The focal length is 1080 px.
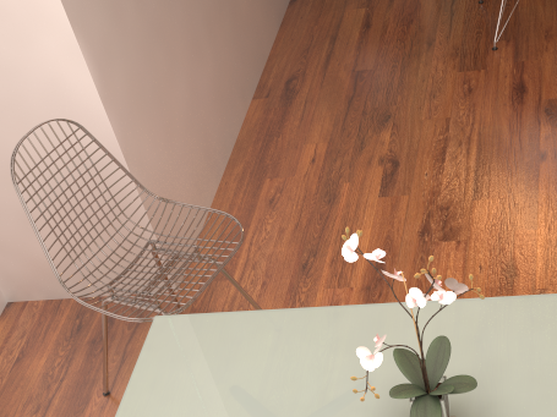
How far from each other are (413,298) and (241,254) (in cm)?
205

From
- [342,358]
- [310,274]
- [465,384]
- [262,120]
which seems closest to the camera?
[465,384]

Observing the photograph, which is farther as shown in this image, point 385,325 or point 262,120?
point 262,120

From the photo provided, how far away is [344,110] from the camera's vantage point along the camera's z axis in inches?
191

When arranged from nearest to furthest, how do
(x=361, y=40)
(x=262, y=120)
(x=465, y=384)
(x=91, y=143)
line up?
(x=465, y=384) < (x=91, y=143) < (x=262, y=120) < (x=361, y=40)

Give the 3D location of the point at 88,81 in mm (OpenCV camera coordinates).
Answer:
(-601, -397, 3592)

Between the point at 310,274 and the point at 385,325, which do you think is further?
the point at 310,274

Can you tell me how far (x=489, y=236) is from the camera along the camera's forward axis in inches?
154

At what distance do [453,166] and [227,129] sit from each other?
104 cm

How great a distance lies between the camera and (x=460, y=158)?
4349mm

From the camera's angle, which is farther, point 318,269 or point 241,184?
point 241,184

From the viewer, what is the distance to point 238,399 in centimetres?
271

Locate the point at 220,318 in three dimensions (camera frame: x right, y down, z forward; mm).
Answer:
(-159, 304, 2988)

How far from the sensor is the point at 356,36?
541 centimetres

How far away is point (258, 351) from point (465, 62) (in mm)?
2512

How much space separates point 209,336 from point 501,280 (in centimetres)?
122

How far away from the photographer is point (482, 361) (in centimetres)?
261

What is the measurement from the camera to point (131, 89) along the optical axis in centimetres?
387

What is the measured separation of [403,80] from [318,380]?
2521 mm

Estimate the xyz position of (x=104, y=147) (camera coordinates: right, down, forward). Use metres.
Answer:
(-0.55, -0.19, 3.56)

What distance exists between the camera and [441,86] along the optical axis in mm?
4836

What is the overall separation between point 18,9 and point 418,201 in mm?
1604

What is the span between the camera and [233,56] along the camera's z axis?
4.94 meters
